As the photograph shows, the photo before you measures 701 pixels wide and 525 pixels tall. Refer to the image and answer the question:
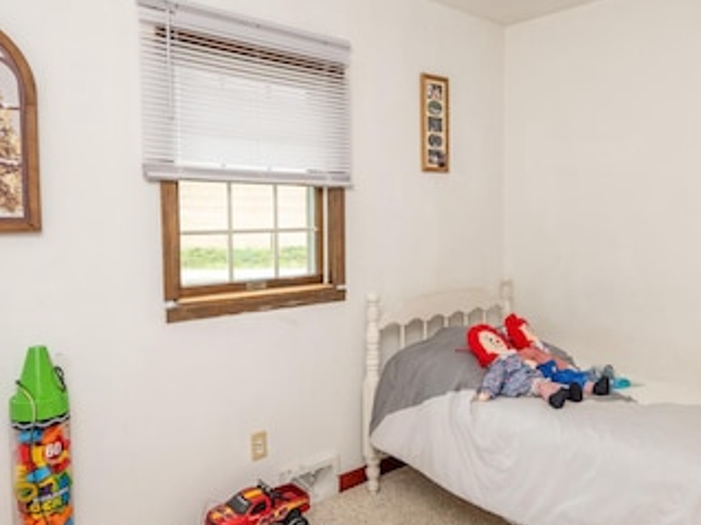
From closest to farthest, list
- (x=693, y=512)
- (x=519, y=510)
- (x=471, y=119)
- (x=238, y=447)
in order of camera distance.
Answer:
(x=693, y=512) < (x=519, y=510) < (x=238, y=447) < (x=471, y=119)

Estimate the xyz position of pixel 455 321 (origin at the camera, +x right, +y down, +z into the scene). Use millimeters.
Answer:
(663, 362, 3533)

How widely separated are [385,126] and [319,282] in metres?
0.90

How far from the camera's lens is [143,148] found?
242 centimetres

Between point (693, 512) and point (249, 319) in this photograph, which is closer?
point (693, 512)

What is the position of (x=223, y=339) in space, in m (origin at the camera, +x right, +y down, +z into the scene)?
(-0.54, 0.34, 2.67)

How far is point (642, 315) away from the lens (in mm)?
3021

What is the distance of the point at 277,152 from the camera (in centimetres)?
274

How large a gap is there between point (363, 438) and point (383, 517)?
1.40ft

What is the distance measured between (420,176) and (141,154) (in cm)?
150

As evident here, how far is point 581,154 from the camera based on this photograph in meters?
3.28

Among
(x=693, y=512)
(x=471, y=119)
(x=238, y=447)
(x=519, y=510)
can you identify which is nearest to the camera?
(x=693, y=512)

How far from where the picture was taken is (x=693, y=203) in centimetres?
279

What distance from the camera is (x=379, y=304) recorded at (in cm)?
308

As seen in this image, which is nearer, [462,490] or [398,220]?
[462,490]

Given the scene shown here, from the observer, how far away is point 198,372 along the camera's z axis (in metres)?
2.61

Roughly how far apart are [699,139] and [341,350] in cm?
211

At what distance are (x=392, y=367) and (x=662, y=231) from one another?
1590 millimetres

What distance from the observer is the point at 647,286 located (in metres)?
3.00

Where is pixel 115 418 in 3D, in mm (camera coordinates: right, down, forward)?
(-891, 605, 2418)

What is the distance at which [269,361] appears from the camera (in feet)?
9.20

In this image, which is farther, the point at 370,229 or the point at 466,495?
the point at 370,229

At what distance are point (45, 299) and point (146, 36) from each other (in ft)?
3.51
